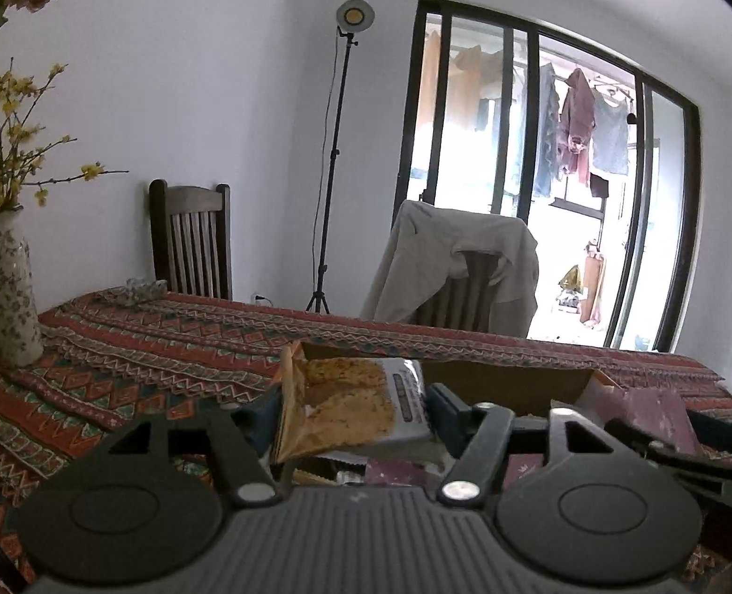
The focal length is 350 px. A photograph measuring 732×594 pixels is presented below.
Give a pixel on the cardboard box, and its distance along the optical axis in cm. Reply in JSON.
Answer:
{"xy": [504, 384], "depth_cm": 32.8}

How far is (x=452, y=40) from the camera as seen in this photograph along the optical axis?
1.801 metres

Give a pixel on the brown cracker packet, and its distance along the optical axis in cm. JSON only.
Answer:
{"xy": [349, 407], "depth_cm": 12.5}

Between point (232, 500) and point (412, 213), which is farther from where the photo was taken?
point (412, 213)

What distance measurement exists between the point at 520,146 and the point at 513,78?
0.450m

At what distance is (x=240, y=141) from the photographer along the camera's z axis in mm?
1140

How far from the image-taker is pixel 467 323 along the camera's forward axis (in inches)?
46.04

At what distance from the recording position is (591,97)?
2080 millimetres

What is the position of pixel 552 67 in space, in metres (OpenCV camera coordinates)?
(1.492, -1.831, 2.055)

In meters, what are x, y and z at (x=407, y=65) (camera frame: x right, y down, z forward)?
(0.238, -1.318, 1.678)

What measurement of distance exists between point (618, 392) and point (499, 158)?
1.902 meters

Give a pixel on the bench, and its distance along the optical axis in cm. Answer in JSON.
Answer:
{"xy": [128, 367], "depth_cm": 34.0}

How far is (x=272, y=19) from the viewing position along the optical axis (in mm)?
1075

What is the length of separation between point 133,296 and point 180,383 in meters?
0.307

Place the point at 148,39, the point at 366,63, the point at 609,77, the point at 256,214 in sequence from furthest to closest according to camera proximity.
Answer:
the point at 609,77, the point at 366,63, the point at 256,214, the point at 148,39

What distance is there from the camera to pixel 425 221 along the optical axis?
44.15 inches

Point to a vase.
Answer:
(9, 292)

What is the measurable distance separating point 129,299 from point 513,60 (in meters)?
2.310

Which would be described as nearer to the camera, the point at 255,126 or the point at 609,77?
the point at 255,126

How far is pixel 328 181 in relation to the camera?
161.4 centimetres

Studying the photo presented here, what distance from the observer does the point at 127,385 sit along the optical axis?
1.005 ft
